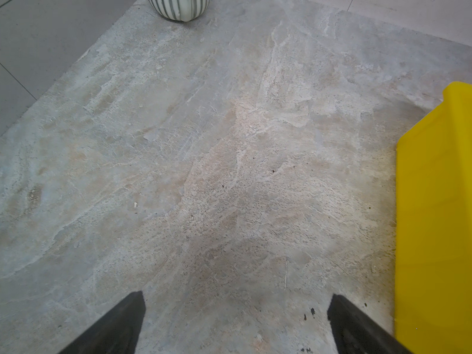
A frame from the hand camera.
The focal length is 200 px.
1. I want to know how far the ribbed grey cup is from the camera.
27.9 centimetres
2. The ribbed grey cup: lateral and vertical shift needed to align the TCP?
8.0 centimetres to the left, 16.0 centimetres up
